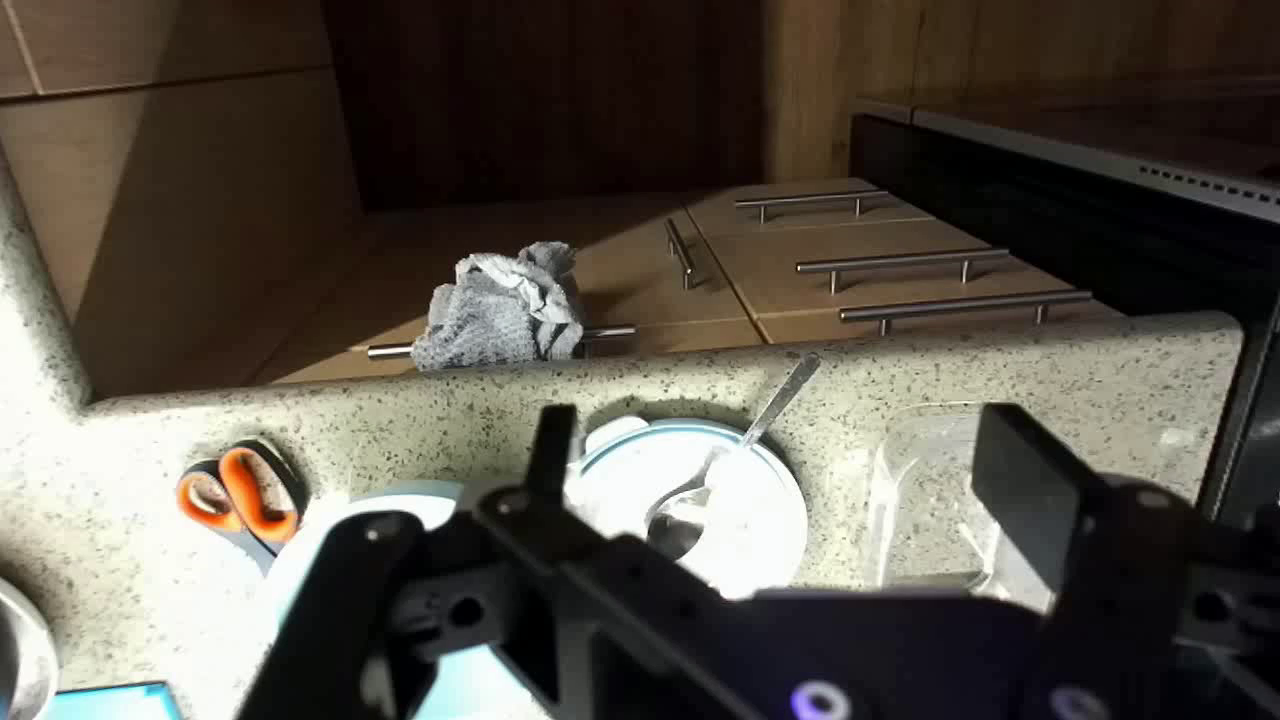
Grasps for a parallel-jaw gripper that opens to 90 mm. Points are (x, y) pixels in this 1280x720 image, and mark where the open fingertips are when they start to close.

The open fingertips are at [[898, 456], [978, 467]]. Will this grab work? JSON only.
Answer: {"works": false, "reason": "finger_hits_object"}

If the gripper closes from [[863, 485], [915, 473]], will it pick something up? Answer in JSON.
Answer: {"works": true}

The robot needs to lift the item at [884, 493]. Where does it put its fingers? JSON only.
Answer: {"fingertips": [[860, 517], [911, 513]]}

